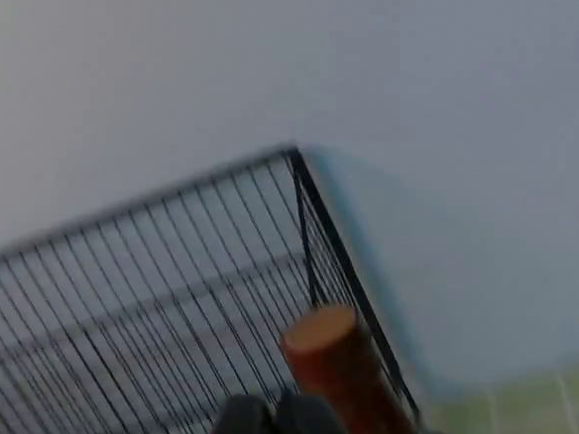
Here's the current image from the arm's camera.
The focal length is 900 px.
### which one closer to camera, the spot at pixel column 177, row 302 or the spot at pixel column 174, row 21?
The spot at pixel column 174, row 21.

### Camera distance of the spot at pixel column 30, row 214?
Roughly 62.5 cm.

### Can you tell how far the spot at pixel column 158, row 14 is from the camera?
Roughly 55.6 cm.

### Distance from camera to the spot at pixel column 328, row 290: does it exceed 110 cm? Answer yes or no.
No.

### Where along the depth axis is the spot at pixel column 76, row 71, counting from the camera?
Roughly 57.6 cm.

### How much distance separates the camera from the spot at pixel column 533, row 395?
Roughly 62.6 cm.

